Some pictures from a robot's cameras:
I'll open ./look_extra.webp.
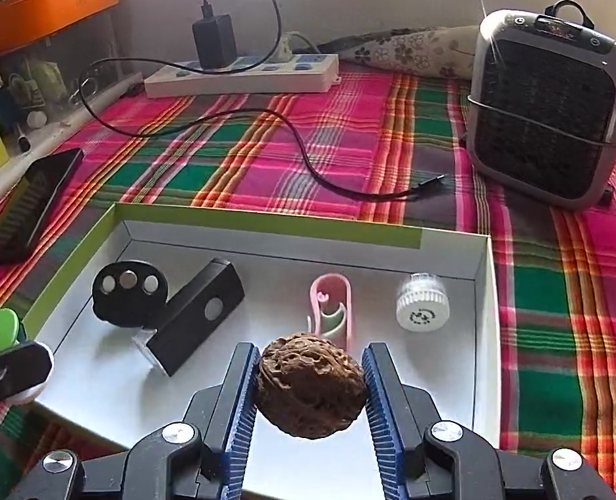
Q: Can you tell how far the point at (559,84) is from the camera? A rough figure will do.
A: I'd estimate 21 cm.
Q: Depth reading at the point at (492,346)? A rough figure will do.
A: It's roughly 16 cm from the lens.
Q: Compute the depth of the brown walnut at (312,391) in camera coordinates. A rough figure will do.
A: Approximately 10 cm.
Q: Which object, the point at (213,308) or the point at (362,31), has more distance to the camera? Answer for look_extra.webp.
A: Farther: the point at (362,31)
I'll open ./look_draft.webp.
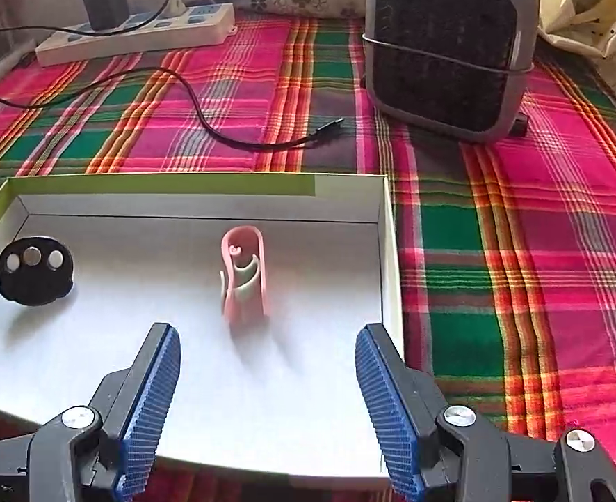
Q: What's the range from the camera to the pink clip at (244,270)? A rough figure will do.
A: 21 cm from the camera.
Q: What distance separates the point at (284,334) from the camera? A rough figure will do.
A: Roughly 20 cm.
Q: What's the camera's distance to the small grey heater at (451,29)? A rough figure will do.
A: 23 cm or so.
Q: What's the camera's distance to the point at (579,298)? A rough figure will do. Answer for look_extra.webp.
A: Roughly 21 cm from the viewpoint.
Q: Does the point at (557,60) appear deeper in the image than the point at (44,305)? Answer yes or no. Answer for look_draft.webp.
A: yes
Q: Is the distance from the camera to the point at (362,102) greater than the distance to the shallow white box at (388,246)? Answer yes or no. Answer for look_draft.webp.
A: yes
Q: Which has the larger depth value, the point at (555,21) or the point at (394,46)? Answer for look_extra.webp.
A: The point at (394,46) is the more distant one.
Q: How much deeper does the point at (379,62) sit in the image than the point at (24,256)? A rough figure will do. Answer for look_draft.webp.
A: Just about 7 cm.
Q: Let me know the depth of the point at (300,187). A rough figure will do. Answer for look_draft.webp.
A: About 22 cm from the camera.
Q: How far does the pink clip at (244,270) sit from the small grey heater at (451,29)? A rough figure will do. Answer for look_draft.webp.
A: ~19 cm
